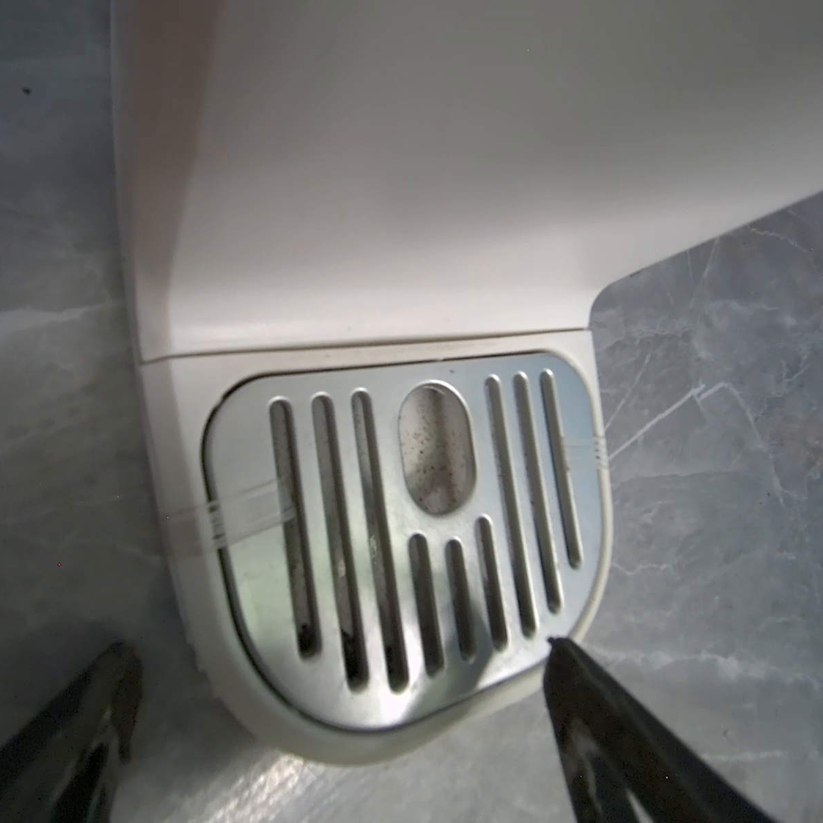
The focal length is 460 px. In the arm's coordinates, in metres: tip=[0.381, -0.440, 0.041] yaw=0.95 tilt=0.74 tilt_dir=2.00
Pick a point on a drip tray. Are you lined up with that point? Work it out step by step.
Drip tray: pixel (420, 570)
Where the gripper would land, going straight down: (345, 664)
Error right in the image ≈ 0.016 m
Error up in the image ≈ 0.017 m
Image right, in the arm's axes = (cos(yaw), sin(yaw)) = (cos(0.95), sin(0.95)) = (0.582, 0.813)
Image up, in the arm's axes = (-sin(yaw), cos(yaw)) = (-0.813, 0.582)
Move = error right · image right + error up · image up = 0.016 · (0.582, 0.813) + 0.017 · (-0.813, 0.582) = (-0.005, 0.023) m
New position = tip + move = (0.381, -0.440) + (-0.005, 0.023) = (0.376, -0.417) m
Distance to move = √((-0.005)² + 0.023²) = 0.024 m
Lined up (within 0.02 m)? 0.024 ≥ 0.02, so no
